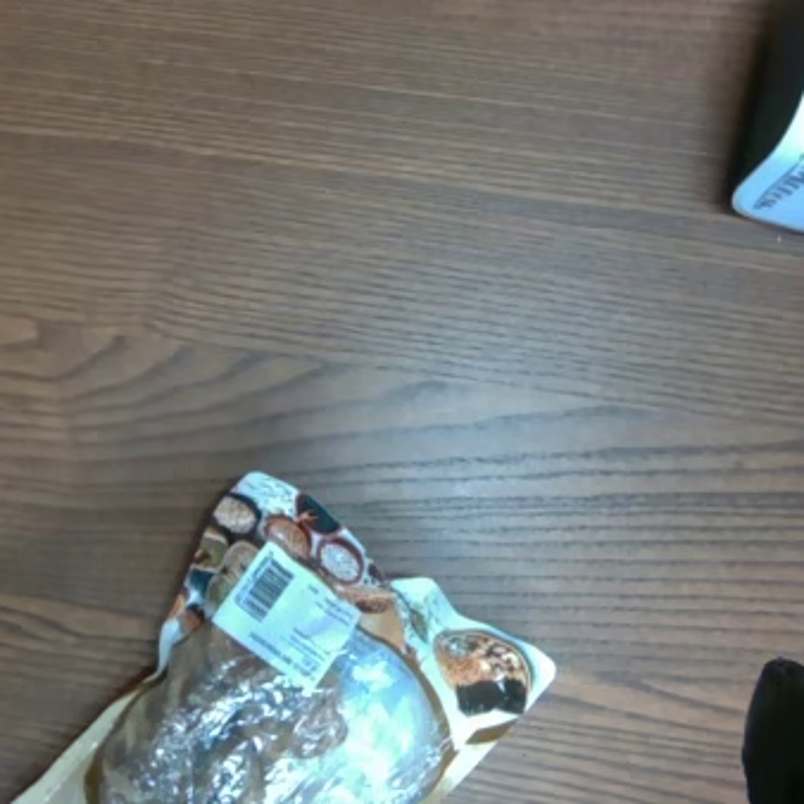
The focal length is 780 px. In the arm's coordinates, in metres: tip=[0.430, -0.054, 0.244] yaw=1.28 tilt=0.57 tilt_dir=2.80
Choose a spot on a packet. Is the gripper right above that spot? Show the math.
Packet: at (329, 700)
Going straight down, the gripper lands at: (309, 574)
Gap right in the image: about 0.009 m
Gap up in the image: about -0.050 m
Image right, in the arm's axes = (cos(yaw), sin(yaw)) = (cos(1.28), sin(1.28)) = (0.287, 0.958)
Image up, in the arm's axes = (-sin(yaw), cos(yaw)) = (-0.958, 0.287)
Move = gap right * image right + gap up * image up = 0.009 * (0.287, 0.958) + (-0.050) * (-0.958, 0.287) = (0.050, -0.006) m
New position = tip + move = (0.430, -0.054) + (0.050, -0.006) = (0.480, -0.060) m
Length of the move = sqrt(0.050^2 + (-0.006)^2) = 0.050 m
Lined up (within 0.02 m)? 0.050 >= 0.02, so no
